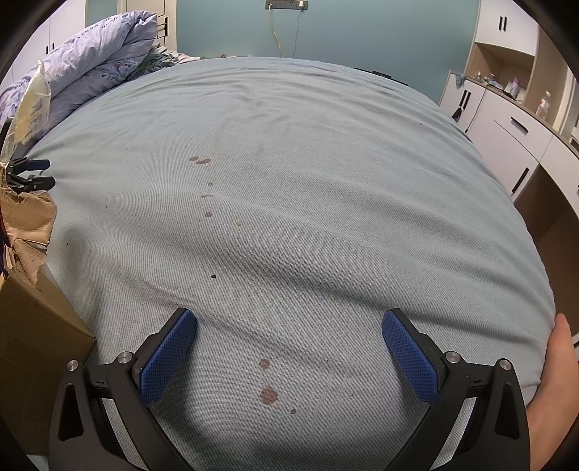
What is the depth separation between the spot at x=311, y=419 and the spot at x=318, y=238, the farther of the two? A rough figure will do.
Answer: About 0.04m.
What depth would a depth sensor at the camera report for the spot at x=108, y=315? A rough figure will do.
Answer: About 0.09m.
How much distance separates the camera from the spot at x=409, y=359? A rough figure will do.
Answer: About 0.07m.
